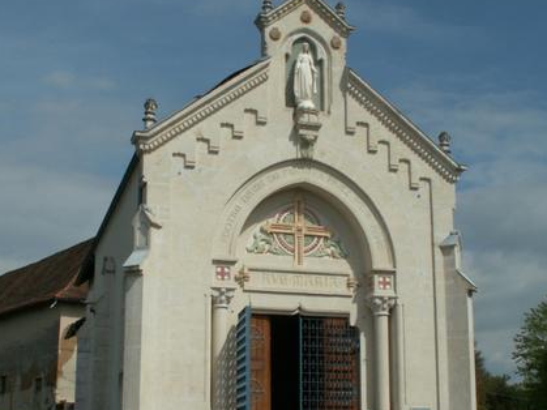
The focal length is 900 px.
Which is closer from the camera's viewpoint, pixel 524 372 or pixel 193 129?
pixel 193 129

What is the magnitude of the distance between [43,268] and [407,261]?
3212 cm

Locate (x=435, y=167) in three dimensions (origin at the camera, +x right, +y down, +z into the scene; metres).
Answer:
(4.11, -0.94, 23.01)

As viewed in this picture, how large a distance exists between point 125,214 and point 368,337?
681 cm

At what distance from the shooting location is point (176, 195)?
20471 millimetres

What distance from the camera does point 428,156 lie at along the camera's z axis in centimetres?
2299

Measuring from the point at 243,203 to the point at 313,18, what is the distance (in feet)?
17.0

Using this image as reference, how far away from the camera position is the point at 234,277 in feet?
68.5

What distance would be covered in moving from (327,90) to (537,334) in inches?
1243

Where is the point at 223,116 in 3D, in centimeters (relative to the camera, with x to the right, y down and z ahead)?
(-117, -207, 2129)

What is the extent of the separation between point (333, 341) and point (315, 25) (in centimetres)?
785

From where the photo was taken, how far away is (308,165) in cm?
2193

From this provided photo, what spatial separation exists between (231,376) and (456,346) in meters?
5.64

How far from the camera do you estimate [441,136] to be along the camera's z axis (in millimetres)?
23357

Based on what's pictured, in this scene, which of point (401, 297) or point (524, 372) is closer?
point (401, 297)

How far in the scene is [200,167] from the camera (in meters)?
20.8

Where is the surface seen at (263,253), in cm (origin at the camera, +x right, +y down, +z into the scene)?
(-25, 117, 2161)

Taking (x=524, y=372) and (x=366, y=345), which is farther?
(x=524, y=372)

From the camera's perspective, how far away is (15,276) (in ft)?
181

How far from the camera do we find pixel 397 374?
21.3m

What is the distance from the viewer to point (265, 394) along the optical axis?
20.8 meters
